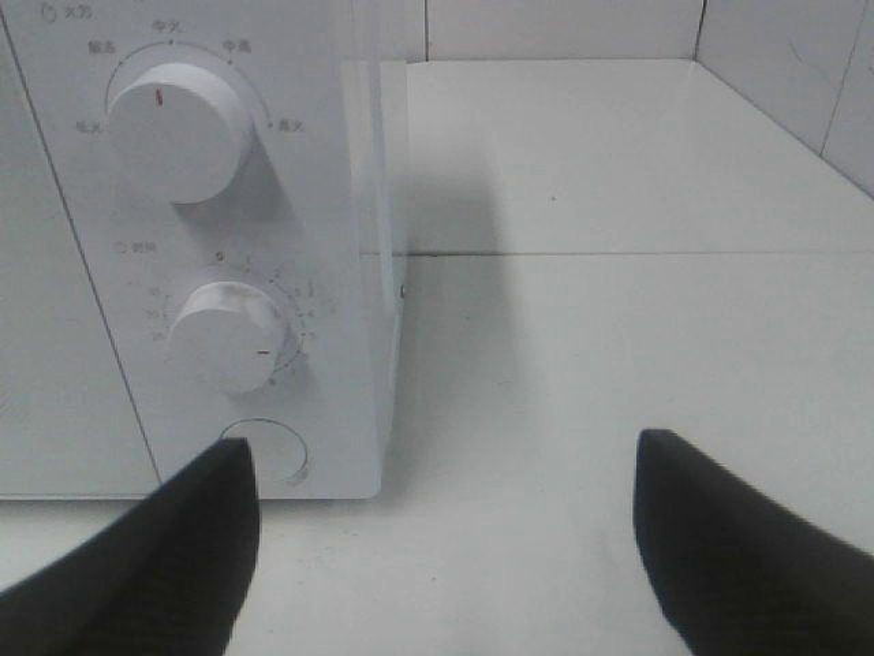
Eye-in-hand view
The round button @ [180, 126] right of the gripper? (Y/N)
N
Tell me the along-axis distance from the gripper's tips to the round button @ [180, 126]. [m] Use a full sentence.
The forward distance from the fingertips along the approach axis to the round button @ [180, 126] is 0.095 metres.
